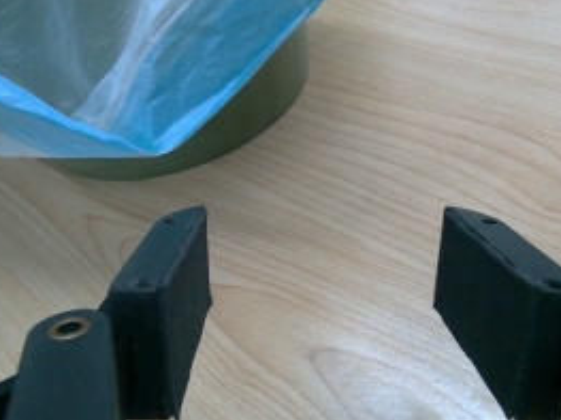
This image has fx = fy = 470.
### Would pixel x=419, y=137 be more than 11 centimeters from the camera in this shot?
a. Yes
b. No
a

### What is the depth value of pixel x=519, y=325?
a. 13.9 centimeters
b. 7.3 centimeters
b

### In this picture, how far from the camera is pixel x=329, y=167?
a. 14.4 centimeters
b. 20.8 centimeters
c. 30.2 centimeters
b

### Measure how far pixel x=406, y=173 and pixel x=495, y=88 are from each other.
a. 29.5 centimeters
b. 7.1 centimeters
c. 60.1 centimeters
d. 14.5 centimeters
b

